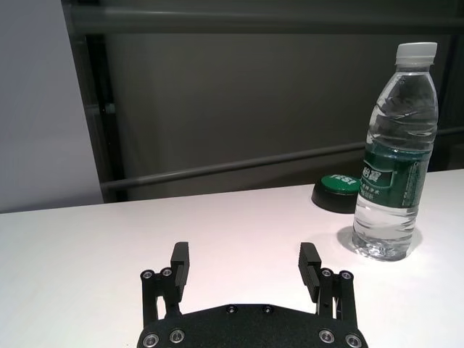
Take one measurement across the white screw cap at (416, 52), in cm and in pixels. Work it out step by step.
Real size ≈ 1.8 cm
Endpoints: (416, 43), (416, 64)
Size in the image = 64 - 43 = 21 px
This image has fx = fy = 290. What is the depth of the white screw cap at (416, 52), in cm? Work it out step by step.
Distance from the camera = focal length × real size / size in the image = 290 × 1.8 / 21 = 24.9 cm
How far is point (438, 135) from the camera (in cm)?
102.5
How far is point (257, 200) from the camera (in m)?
0.471
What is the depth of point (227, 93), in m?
0.890
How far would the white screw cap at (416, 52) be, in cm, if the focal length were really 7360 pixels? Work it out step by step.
Distance from the camera = focal length × real size / size in the image = 7360 × 1.8 / 21 = 630.9 cm
